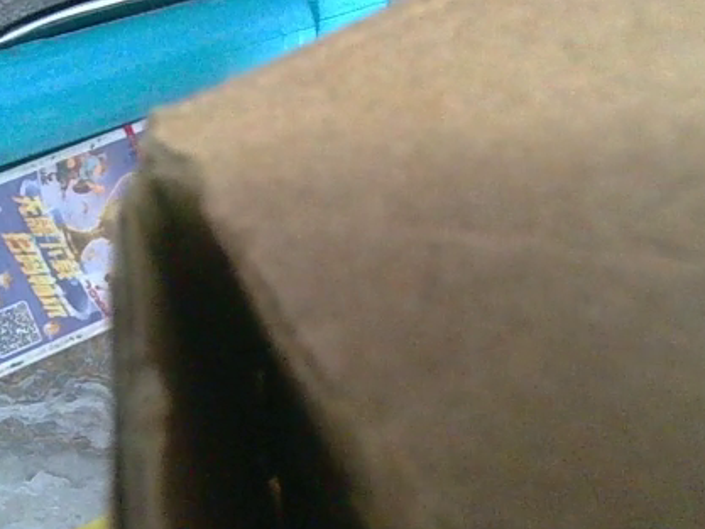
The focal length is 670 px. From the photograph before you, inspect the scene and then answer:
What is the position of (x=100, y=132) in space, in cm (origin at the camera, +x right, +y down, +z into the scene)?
(-8.3, -4.4, 21.3)

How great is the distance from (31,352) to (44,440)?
0.04 metres

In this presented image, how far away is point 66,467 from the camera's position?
0.22m

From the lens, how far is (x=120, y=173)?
0.21 metres

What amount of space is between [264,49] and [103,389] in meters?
0.13

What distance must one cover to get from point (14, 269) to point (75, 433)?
6.0 cm

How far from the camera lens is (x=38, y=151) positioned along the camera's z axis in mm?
205

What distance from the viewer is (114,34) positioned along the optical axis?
20.3 cm

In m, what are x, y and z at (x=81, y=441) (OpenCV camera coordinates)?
(-0.092, 0.060, 0.221)

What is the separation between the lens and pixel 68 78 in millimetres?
197

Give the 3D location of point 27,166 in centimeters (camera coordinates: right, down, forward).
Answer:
(-10.4, -3.1, 20.4)

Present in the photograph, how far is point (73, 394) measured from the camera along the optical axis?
22.1 cm

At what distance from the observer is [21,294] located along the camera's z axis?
201mm

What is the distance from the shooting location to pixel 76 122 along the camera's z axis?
0.668 ft

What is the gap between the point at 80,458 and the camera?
22.1 cm

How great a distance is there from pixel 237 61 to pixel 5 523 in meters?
0.17
